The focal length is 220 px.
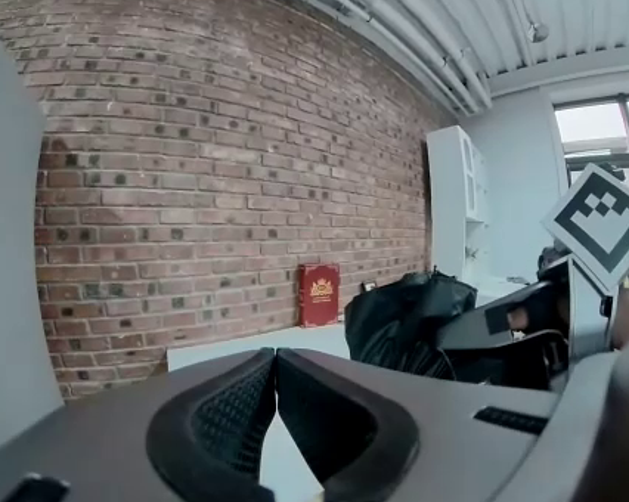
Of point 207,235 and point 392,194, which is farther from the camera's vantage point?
point 392,194

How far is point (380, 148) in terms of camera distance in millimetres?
1288

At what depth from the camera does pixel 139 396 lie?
2.10 inches

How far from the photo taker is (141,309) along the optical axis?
565 millimetres

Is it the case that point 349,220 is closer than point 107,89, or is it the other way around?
point 107,89

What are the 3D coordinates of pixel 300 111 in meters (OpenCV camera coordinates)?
(-0.042, -0.627, 0.911)

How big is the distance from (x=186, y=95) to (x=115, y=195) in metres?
0.431

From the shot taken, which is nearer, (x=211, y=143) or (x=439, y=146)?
(x=211, y=143)

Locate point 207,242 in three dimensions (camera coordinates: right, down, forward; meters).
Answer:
(-0.361, -0.028, 0.698)

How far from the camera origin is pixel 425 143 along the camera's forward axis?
67.31 inches

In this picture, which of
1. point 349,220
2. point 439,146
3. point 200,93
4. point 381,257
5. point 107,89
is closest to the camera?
point 107,89

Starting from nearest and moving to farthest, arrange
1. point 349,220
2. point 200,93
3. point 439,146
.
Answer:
point 200,93 → point 349,220 → point 439,146

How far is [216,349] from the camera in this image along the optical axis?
0.688 meters

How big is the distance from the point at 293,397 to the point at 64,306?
800 mm

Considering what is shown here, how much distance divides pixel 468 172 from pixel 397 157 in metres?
0.595

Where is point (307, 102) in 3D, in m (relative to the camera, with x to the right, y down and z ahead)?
(-0.006, -0.689, 0.934)

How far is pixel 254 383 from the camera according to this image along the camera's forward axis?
0.284ft

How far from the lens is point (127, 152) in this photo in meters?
0.504

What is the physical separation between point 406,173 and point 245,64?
1.203 meters

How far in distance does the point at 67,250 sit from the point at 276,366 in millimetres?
764

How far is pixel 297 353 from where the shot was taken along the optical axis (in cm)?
10.1

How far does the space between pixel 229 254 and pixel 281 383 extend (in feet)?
2.348

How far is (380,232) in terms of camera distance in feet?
4.306
